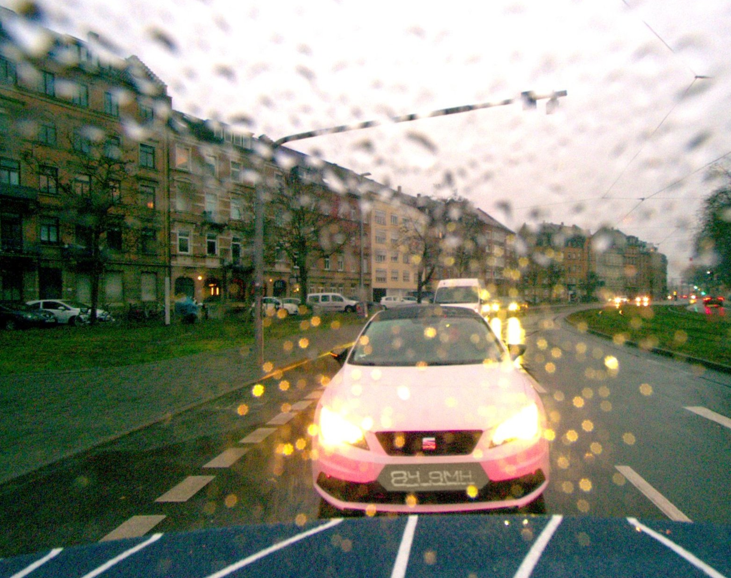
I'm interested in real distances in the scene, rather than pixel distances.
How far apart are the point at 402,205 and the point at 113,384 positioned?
192 ft

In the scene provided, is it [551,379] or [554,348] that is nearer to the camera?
[551,379]

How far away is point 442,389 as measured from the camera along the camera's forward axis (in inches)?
134

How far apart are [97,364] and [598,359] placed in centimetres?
1243

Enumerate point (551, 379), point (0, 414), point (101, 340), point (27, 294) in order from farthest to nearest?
point (27, 294) → point (101, 340) → point (551, 379) → point (0, 414)

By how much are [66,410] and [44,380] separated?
3045 millimetres

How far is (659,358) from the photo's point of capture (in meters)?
9.48

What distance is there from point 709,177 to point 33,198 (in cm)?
5968

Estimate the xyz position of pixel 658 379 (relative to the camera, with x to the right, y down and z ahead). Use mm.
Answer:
(5537, 1705, 7356)

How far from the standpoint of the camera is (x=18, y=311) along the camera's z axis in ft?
67.8

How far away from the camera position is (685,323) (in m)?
18.6

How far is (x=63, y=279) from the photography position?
33.0 meters

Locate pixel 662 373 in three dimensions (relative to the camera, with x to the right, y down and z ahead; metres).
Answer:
(6.00, 1.69, 7.85)

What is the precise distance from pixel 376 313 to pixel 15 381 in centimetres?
2612

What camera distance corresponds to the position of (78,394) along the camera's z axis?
784 cm

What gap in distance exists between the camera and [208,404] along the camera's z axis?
24.4 feet

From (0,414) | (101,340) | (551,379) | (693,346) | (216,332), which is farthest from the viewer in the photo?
(216,332)

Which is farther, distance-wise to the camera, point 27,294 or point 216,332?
point 27,294

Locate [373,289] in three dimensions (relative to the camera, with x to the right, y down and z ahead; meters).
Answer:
(1.58, 0.16, 58.81)

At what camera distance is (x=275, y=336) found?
17.9 meters

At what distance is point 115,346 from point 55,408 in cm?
881

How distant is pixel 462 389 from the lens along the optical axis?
337 centimetres

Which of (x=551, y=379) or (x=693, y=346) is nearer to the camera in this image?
(x=551, y=379)
